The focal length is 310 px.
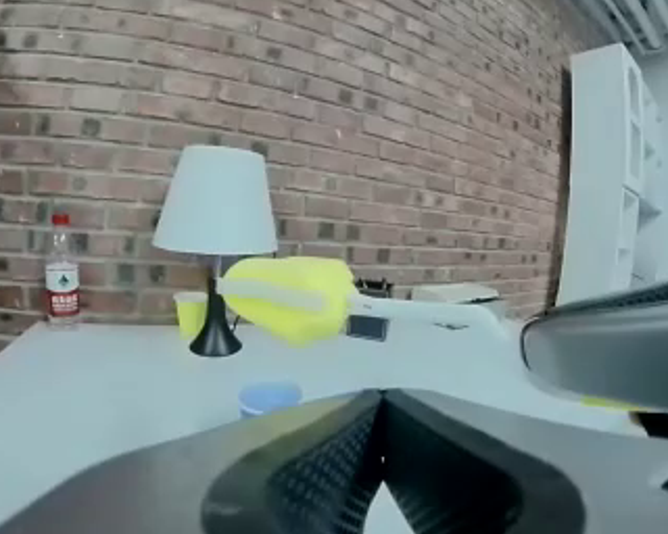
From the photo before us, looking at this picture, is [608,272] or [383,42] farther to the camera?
[608,272]

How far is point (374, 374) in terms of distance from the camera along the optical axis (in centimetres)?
54.9

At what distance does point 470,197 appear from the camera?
991 mm

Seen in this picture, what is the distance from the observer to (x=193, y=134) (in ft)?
2.07

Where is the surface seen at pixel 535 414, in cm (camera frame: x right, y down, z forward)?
(29.9, 23.3, 40.7)

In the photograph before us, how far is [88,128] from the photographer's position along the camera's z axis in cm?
54.1

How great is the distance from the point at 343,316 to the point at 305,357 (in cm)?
45.7

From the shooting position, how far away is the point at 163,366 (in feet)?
1.65

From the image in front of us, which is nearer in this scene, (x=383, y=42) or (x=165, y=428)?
(x=165, y=428)

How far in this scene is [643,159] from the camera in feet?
3.48

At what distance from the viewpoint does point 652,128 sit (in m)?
1.11

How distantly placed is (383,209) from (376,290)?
10.78 inches

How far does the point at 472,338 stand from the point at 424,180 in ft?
1.57

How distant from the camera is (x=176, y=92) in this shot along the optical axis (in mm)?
597

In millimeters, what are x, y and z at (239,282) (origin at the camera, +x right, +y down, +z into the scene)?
(-59, 10, 197)

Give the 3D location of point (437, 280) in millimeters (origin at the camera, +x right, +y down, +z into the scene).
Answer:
(333, 47, 989)

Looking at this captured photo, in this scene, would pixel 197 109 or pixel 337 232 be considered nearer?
pixel 197 109

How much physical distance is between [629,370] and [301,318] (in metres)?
0.15

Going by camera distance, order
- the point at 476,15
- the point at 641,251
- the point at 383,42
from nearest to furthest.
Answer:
1. the point at 383,42
2. the point at 476,15
3. the point at 641,251

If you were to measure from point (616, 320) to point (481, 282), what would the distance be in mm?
1105

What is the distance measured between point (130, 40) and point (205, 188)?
0.43m

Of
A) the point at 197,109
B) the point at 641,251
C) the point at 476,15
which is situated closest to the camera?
the point at 197,109

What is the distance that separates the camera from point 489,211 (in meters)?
1.04
